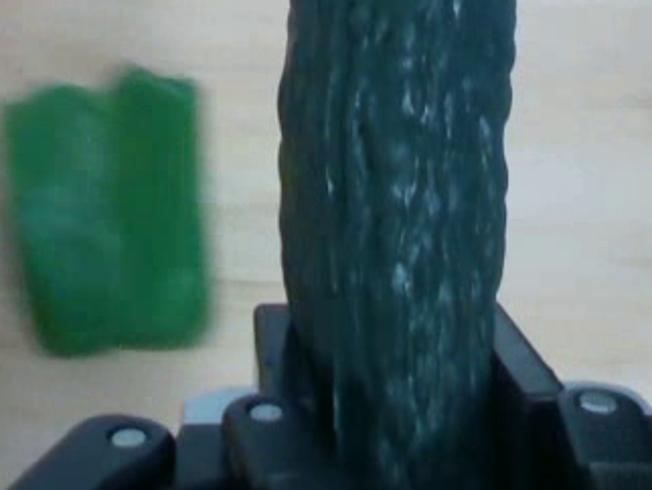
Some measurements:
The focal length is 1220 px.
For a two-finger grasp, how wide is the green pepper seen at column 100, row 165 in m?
Roughly 0.051 m.

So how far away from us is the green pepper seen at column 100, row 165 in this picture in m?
Roughly 0.333 m.

